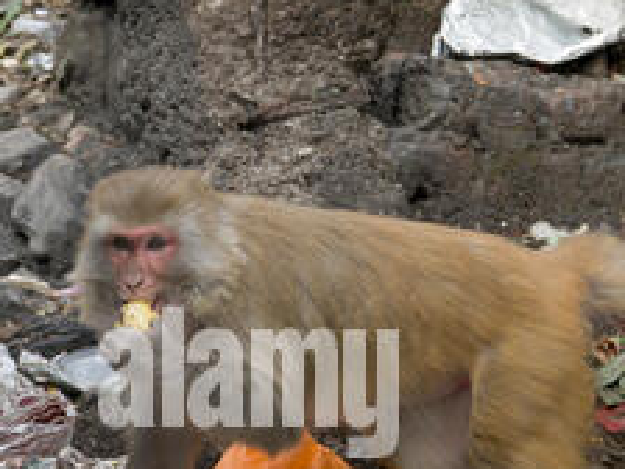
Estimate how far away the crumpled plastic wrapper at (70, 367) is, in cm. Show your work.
Edges: (23, 373), (112, 369)
Physical size ≈ 34.4 cm
Size in the image = sqrt((112 - 23)^2 + (373 - 369)^2) = 89 px
Focal length ≈ 1420 px
Distance = focal length * physical size / size in the image = 1420 * 34.4 / 89 = 548.9 cm
